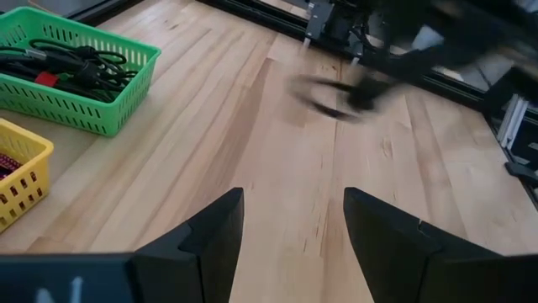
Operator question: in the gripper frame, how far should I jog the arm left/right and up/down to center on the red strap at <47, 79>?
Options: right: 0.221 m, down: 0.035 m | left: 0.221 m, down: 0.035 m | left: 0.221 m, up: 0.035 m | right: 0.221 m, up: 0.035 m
left: 0.221 m, up: 0.035 m
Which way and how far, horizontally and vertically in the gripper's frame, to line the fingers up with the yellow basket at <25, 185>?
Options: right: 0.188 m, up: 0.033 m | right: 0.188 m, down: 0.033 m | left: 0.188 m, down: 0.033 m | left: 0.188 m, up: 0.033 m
left: 0.188 m, down: 0.033 m
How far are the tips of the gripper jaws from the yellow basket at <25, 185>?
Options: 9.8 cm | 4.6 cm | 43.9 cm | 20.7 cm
20.7 cm
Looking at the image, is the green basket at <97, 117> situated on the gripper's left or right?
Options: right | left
left
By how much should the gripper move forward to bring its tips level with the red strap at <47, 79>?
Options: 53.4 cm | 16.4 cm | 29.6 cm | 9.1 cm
16.4 cm
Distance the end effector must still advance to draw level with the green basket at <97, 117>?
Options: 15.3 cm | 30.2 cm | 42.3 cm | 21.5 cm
15.3 cm
